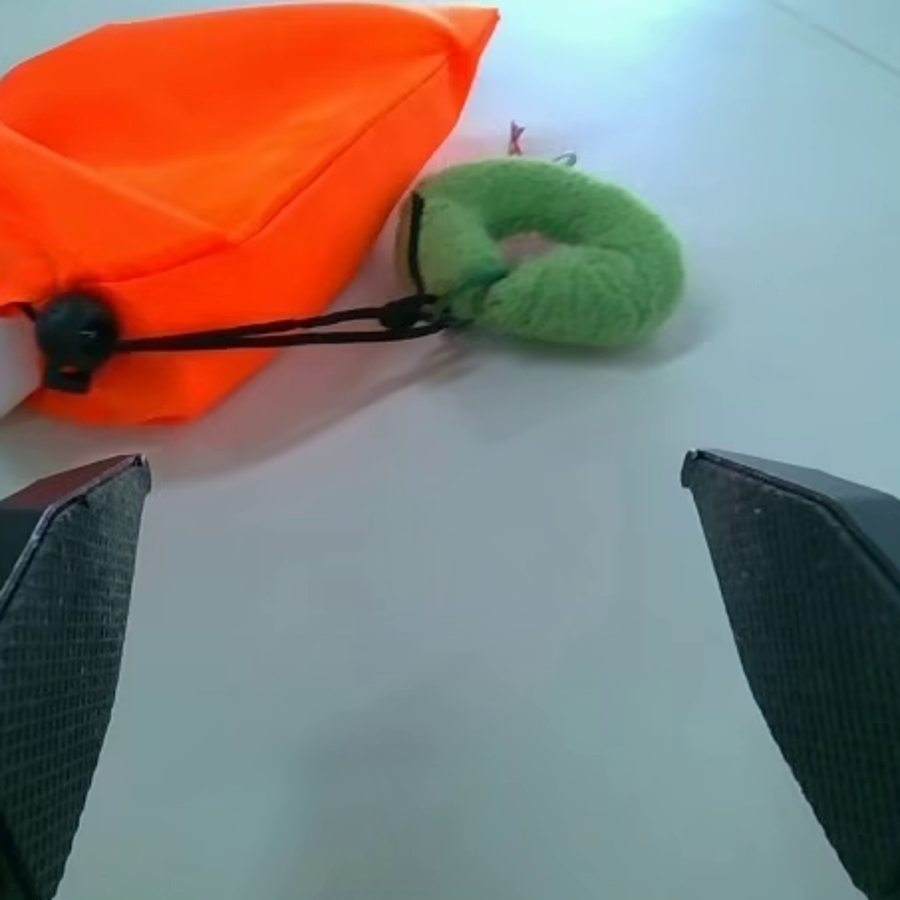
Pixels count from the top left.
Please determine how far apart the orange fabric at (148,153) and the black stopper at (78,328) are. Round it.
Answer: 8 cm
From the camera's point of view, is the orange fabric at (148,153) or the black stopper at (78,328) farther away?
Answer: the orange fabric
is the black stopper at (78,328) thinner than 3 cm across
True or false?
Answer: true
